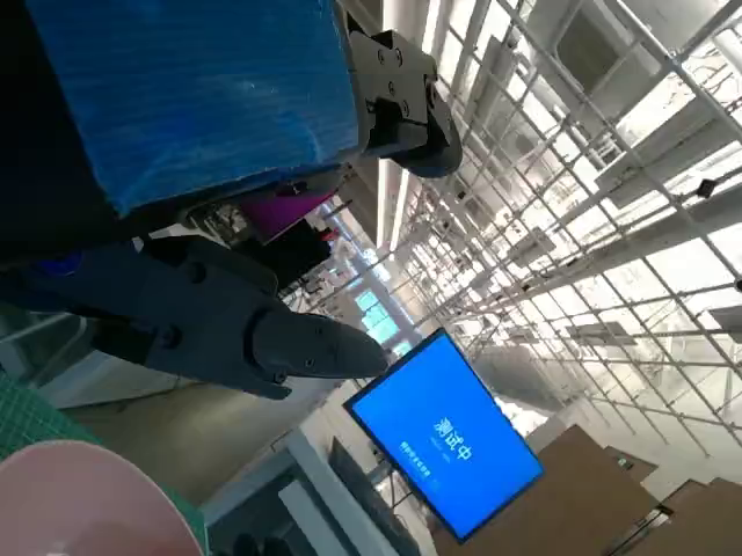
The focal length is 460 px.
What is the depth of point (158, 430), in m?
1.816
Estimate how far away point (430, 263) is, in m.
6.106
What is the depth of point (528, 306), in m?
5.786
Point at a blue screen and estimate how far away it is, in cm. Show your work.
Position in the image: (446, 445)
Endpoints: (401, 474), (494, 400)
Apparent span = √((494 − 401)² + (474 − 400)²) = 119 px
Physical span ≈ 30.8 cm
Depth = focal length × physical span / apparent span = 460 × 30.8 / 119 = 119.1 cm
